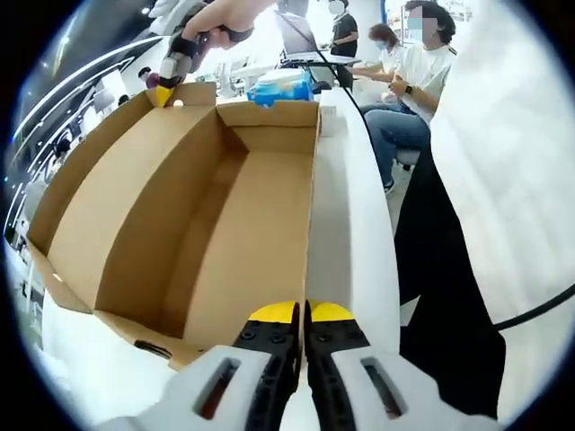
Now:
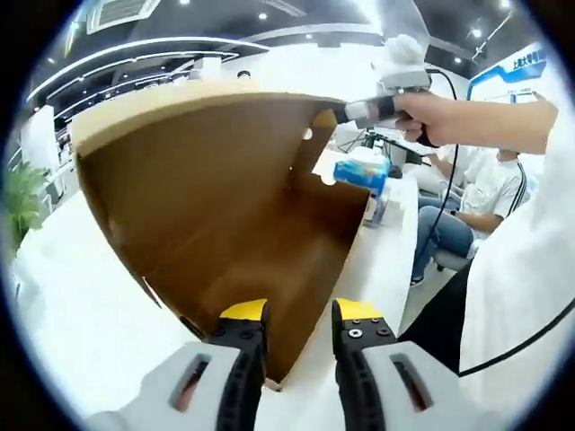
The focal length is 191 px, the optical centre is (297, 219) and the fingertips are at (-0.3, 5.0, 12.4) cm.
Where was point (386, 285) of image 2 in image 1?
[366, 201]
